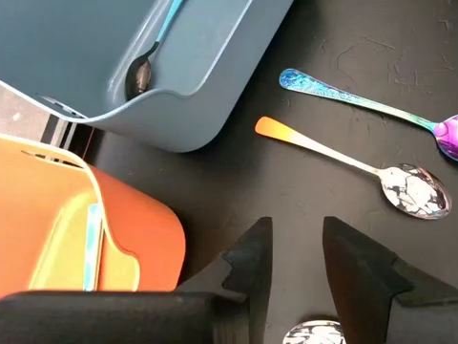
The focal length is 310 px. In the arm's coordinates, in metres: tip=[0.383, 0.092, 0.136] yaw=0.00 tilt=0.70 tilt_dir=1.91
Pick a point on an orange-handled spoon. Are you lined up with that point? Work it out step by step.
Orange-handled spoon: at (351, 163)
Spot straight below the gripper: (331, 253)
Offset right in the image: about 0.021 m
Offset up in the image: about 0.068 m
Image right, in the arm's axes = (cos(yaw), sin(yaw)) = (cos(0.00), sin(0.00)) = (1.000, 0.000)
Image up, in the arm's axes = (-sin(yaw), cos(yaw)) = (0.000, 1.000)
Move = offset right * image right + offset up * image up = 0.021 * (1.000, 0.000) + 0.068 * (0.000, 1.000) = (0.021, 0.068) m
New position = tip + move = (0.383, 0.092) + (0.021, 0.068) = (0.404, 0.160) m
Distance to move = sqrt(0.021^2 + 0.068^2) = 0.071 m
Lined up (within 0.02 m)? 0.071 >= 0.02, so no
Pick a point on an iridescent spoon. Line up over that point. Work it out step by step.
Iridescent spoon: at (418, 120)
Spot straight below the gripper: (331, 253)
Offset right in the image: about 0.075 m
Offset up in the image: about 0.100 m
Image right, in the arm's axes = (cos(yaw), sin(yaw)) = (cos(0.00), sin(0.00)) = (1.000, 0.000)
Image up, in the arm's axes = (-sin(yaw), cos(yaw)) = (0.000, 1.000)
Move = offset right * image right + offset up * image up = 0.075 * (1.000, 0.000) + 0.100 * (0.000, 1.000) = (0.075, 0.100) m
New position = tip + move = (0.383, 0.092) + (0.075, 0.100) = (0.458, 0.192) m
Distance to move = sqrt(0.075^2 + 0.100^2) = 0.125 m
Lined up to begin with (within 0.02 m)? 0.125 >= 0.02, so no
